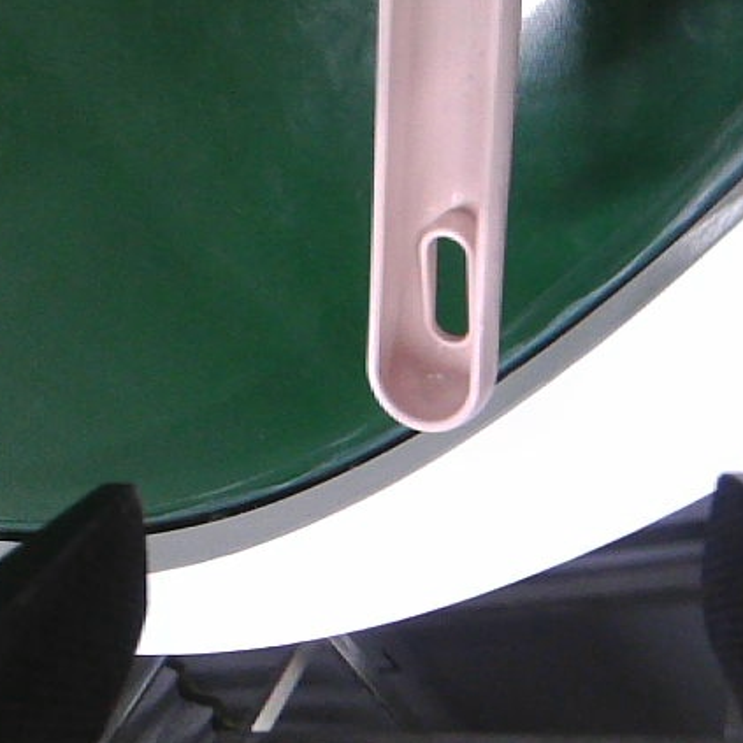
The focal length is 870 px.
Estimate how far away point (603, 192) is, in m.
0.267
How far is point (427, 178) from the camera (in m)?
0.201
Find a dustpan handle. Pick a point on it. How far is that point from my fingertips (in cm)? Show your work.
Where the fingertips would meet: at (430, 536), depth ≈ 12.0 cm
Dustpan handle: at (448, 201), depth ≈ 20.3 cm
Ahead = object depth - fingertip depth = 20.3 - 12.0 = 8.3 cm
Right of the fingertips ≈ 0.5 cm
Down from the fingertips ≈ -5.8 cm
Distance = √(ahead² + right² + down²) = √(8.3² + 0.5² + (-5.8)²) = 10.1 cm
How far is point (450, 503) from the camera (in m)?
0.319
